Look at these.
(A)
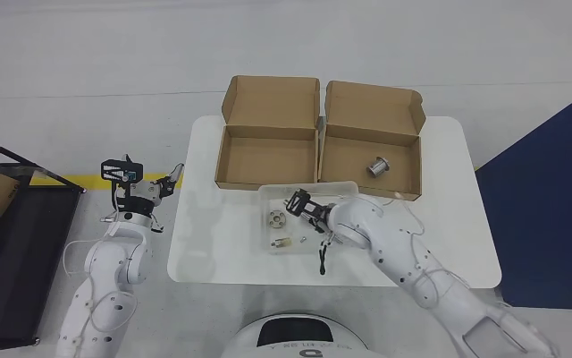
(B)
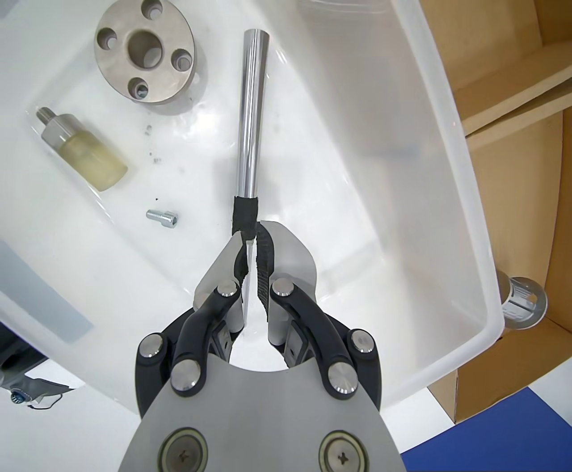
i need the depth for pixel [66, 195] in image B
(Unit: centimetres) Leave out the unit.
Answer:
15.6
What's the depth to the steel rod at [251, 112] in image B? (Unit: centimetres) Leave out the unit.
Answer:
13.3
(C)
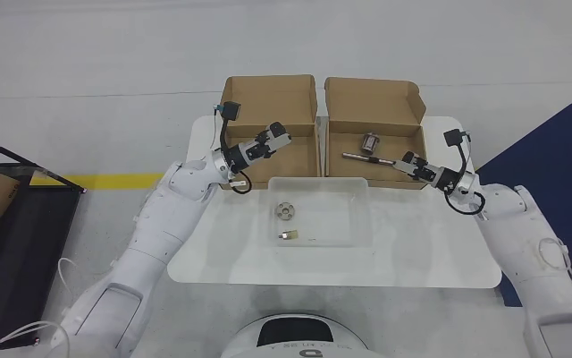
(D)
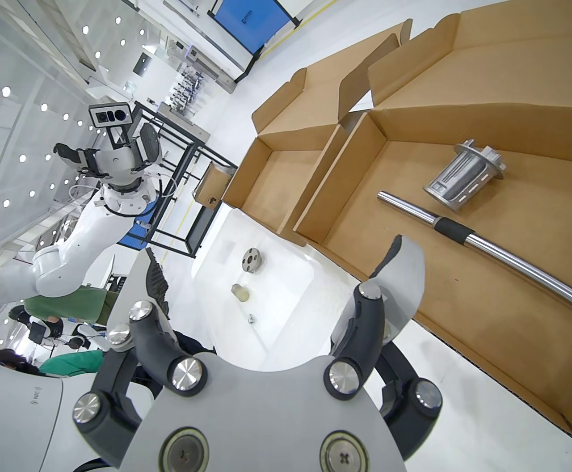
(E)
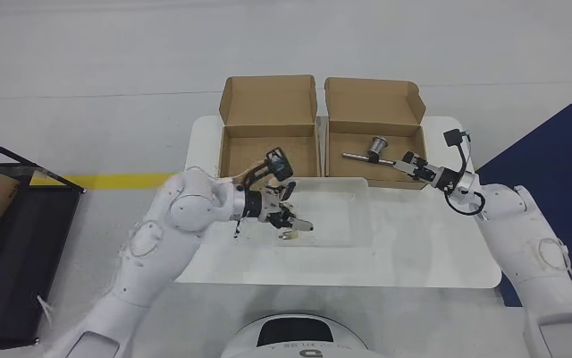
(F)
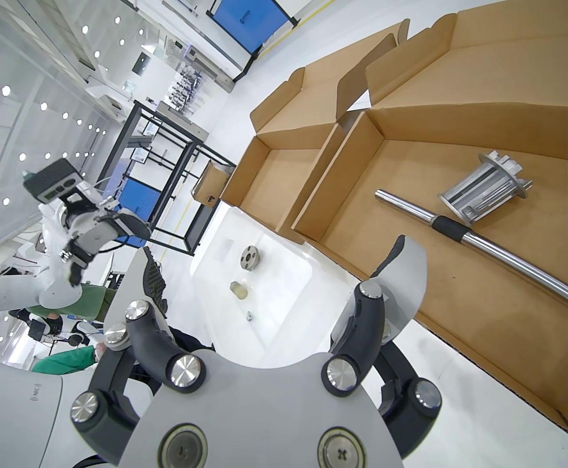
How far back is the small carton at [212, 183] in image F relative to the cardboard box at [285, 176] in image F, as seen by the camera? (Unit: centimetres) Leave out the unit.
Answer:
94.1
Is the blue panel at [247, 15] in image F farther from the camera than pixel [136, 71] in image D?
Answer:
Nope
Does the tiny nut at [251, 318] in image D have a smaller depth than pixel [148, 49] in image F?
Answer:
Yep
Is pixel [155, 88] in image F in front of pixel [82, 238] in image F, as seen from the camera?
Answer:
Nope
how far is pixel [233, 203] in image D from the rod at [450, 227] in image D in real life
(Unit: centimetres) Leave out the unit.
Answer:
51.0
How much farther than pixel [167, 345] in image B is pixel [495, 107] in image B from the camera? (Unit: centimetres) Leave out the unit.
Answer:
4.1
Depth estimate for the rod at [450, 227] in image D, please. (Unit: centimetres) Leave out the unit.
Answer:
21.2
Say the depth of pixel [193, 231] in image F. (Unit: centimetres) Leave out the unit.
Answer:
154.5
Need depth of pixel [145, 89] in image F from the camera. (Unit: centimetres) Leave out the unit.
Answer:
443.7
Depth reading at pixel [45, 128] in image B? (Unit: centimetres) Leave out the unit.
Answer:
12.6
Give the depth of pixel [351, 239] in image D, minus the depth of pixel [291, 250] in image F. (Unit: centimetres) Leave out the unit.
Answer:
-9.1
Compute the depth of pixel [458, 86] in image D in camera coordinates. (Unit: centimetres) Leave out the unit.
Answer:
22.2
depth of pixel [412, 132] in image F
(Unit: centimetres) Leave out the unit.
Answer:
28.4
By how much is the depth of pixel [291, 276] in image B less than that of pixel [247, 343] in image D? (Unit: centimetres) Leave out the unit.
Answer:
31.6
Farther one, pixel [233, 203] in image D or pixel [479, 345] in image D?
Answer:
pixel [233, 203] in image D
